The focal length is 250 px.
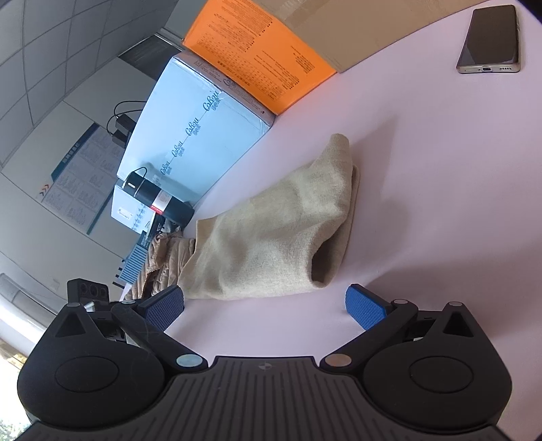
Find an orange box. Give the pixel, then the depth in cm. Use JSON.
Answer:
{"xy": [258, 51], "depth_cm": 42.3}

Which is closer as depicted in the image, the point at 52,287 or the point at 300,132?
the point at 300,132

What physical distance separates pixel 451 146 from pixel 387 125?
86 mm

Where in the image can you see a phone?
(490,41)

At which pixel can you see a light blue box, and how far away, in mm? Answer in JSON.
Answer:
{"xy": [190, 135], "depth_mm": 583}

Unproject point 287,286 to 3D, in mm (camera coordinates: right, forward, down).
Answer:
(19, 191, 46)

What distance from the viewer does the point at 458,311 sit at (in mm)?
68

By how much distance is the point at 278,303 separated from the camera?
210mm

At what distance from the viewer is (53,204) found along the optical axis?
6.362 ft

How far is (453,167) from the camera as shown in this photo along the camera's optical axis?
0.433 ft

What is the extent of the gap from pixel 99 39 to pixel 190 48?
2.942 metres

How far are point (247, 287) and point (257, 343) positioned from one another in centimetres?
5.5

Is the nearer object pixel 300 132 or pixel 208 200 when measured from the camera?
pixel 300 132

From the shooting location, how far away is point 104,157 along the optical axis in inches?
94.45

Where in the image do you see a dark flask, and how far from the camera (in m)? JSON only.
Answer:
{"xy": [159, 200], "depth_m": 0.674}

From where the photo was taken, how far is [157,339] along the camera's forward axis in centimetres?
6.7

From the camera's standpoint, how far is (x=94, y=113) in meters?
2.372

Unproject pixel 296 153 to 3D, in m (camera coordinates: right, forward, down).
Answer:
(0.048, 0.353, -0.104)

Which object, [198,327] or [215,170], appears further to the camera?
[215,170]

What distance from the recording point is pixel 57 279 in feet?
5.965

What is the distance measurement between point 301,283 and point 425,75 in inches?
9.81
